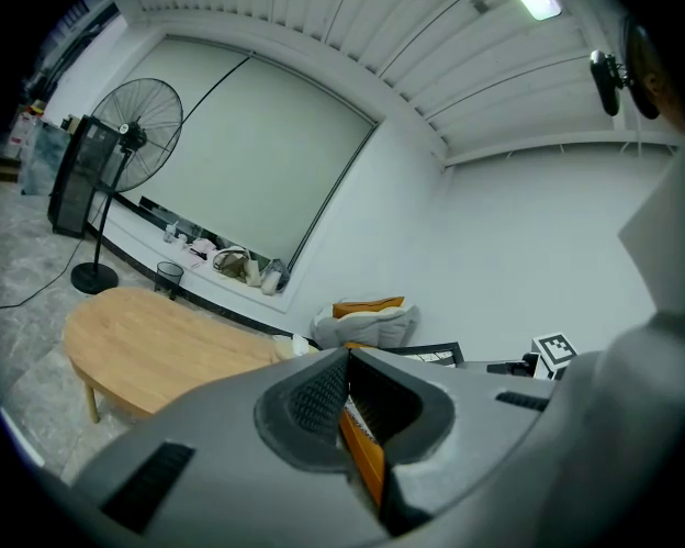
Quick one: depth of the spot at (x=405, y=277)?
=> 165 centimetres.
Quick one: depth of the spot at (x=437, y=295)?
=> 127 centimetres.
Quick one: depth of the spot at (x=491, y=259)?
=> 99 centimetres.
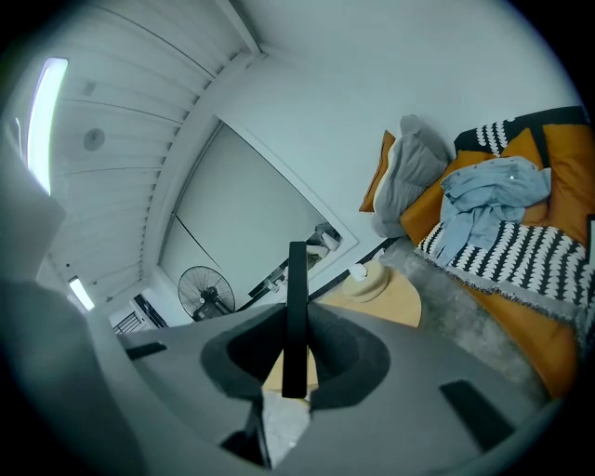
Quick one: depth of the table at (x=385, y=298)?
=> 48 centimetres.
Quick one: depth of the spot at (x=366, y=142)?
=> 107 centimetres.
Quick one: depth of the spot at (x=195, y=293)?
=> 137 centimetres.
